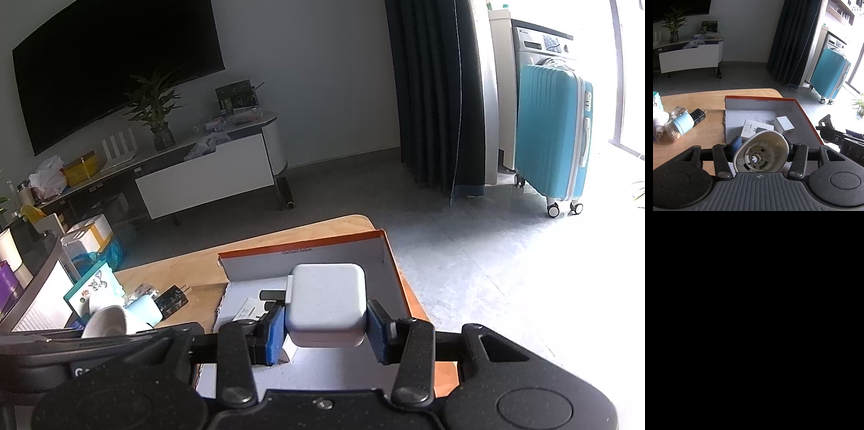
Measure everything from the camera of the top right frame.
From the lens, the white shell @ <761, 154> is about 10.8 cm away.
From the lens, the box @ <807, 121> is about 32.4 cm away.
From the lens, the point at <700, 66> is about 102.0 cm away.
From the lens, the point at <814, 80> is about 144.1 cm away.
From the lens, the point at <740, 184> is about 5.1 cm away.
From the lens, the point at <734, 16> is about 113.8 cm away.
